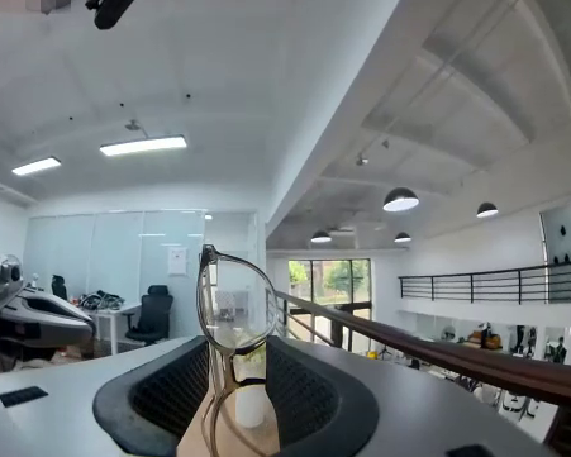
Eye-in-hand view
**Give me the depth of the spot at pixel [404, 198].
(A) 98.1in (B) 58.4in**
A

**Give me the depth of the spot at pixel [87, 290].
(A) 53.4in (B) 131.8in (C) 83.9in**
C

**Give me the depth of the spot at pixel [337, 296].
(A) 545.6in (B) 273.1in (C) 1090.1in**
B

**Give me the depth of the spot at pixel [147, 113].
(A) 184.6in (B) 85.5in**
B

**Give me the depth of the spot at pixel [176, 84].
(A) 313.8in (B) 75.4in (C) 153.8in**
B

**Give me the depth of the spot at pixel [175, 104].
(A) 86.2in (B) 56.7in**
A

